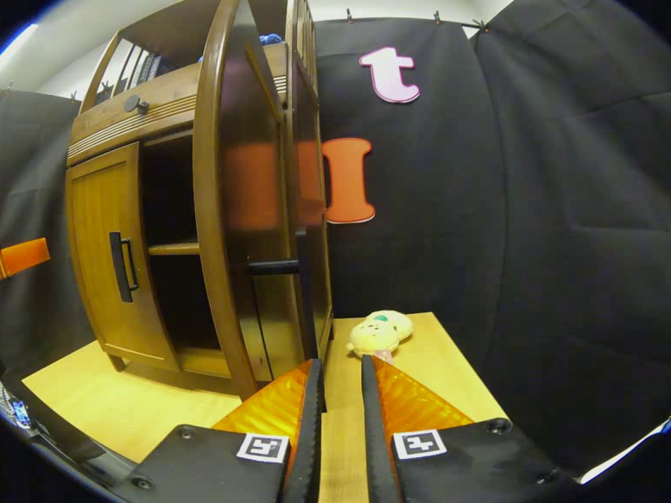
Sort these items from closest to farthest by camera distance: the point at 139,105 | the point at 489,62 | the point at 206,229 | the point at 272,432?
1. the point at 272,432
2. the point at 206,229
3. the point at 139,105
4. the point at 489,62

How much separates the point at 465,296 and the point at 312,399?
3.118ft

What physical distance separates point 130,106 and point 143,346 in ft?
1.873

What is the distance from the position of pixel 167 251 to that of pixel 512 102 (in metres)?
1.228

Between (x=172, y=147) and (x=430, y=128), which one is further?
(x=430, y=128)

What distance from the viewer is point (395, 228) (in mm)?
850

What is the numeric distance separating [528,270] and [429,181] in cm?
51.9

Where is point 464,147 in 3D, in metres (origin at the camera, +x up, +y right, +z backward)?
(0.410, 0.450, -0.827)

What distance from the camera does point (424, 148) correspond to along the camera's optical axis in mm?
836

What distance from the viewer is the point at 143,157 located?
1.385ft

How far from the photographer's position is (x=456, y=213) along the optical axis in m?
0.866

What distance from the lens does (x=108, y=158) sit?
403 mm

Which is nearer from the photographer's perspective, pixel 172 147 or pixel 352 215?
pixel 172 147

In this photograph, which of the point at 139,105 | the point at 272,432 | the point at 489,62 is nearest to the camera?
the point at 272,432

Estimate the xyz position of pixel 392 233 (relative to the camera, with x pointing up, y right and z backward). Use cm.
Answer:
(6.4, 17.8, -84.9)

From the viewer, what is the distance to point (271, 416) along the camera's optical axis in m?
0.085

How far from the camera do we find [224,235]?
119 millimetres

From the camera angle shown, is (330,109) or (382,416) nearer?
(382,416)

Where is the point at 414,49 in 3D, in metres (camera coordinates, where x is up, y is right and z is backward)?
(0.929, 0.326, -0.804)

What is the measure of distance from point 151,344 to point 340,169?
0.724 m

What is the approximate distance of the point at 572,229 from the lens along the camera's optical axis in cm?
65.4

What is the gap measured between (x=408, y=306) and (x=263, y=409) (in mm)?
866

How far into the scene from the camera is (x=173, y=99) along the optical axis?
1.225 ft
